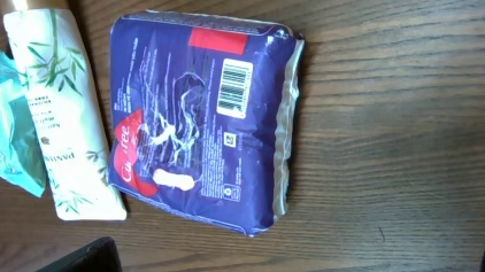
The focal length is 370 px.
Would the teal pouch need a longer hook than the barcode to pull it in to the camera?
Answer:
yes
Which side of the teal pouch do I put my fingers on to slide it farther from the gripper, left or right, in the camera view?
Answer:
right
Scanning the photo from top to bottom, which of the barcode or the teal pouch would you reach first?
Answer:
the barcode
From the camera, which is not to the right of the other, the barcode or the teal pouch?
Answer:
the teal pouch
Does reaching the teal pouch with the camera take a longer move than reaching the barcode?
Answer:
yes
